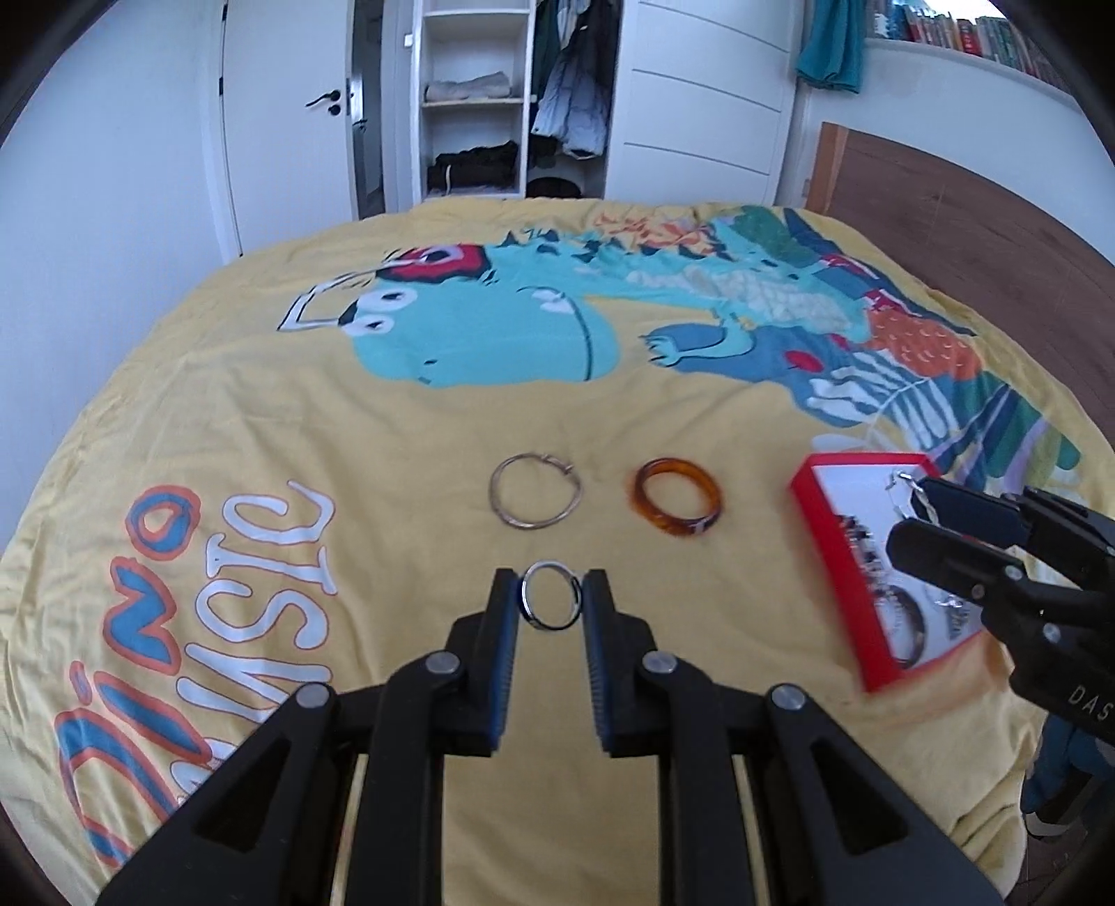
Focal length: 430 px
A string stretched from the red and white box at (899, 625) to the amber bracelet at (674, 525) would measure 0.223 m.
